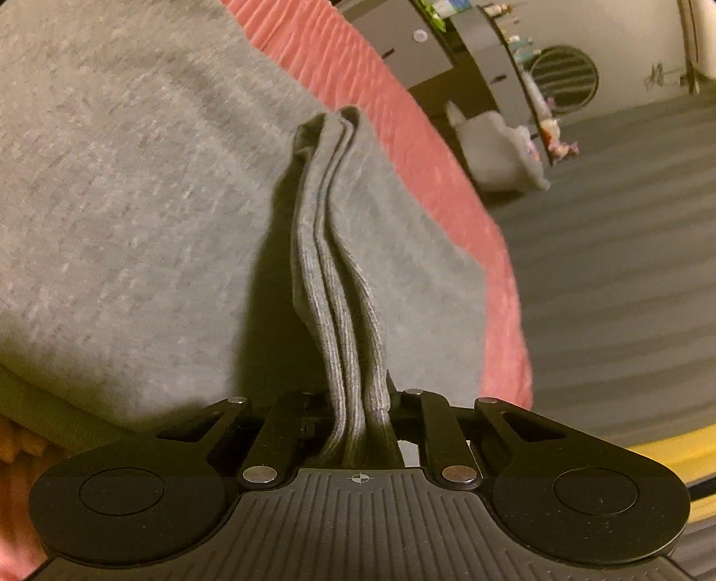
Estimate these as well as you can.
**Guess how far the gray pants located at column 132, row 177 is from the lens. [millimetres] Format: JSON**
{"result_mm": 108}

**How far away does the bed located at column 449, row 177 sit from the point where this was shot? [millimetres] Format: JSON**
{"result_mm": 522}

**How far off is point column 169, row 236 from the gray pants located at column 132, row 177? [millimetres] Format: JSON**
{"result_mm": 30}

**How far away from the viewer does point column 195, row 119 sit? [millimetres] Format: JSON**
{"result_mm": 132}

